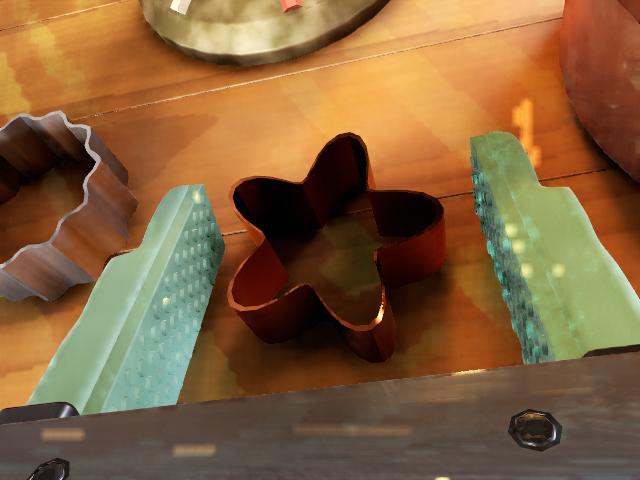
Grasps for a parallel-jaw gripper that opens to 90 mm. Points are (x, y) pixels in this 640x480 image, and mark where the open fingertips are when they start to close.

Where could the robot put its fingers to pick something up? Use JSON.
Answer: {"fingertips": [[205, 225], [491, 292]]}

